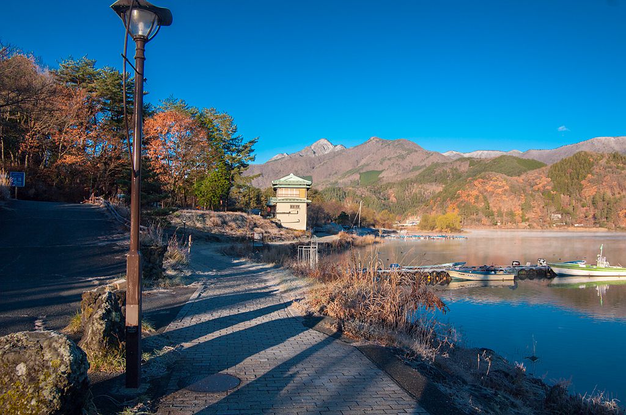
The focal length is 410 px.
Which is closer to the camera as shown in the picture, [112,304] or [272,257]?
[112,304]

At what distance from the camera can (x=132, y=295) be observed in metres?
3.99

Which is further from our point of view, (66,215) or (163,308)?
(66,215)

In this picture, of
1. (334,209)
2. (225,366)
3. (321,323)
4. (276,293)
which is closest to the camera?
(225,366)

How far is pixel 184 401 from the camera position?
3809 mm

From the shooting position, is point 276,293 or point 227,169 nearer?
point 276,293

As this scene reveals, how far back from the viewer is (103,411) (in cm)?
348

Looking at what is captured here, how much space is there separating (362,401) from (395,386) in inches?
25.1

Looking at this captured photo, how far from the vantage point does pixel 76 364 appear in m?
2.90

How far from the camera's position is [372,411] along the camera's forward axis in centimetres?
376

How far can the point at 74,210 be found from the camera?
21297 millimetres

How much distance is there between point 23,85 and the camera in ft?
84.2

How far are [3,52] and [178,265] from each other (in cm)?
1748

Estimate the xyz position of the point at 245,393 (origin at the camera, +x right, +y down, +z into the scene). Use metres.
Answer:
(-0.67, 1.84, 4.04)

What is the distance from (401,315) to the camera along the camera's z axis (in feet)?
25.6

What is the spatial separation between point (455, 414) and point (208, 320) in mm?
4589

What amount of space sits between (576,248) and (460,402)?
67.0 m

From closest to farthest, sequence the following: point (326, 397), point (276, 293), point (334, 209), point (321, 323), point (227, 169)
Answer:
1. point (326, 397)
2. point (321, 323)
3. point (276, 293)
4. point (227, 169)
5. point (334, 209)

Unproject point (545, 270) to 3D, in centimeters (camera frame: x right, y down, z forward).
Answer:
(1845, 497, 3250)

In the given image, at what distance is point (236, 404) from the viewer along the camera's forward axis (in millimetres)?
3764

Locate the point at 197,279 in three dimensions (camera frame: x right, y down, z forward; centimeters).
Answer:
(-332, 209, 1180)

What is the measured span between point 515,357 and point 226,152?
50.6m

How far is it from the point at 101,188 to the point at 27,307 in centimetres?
3074
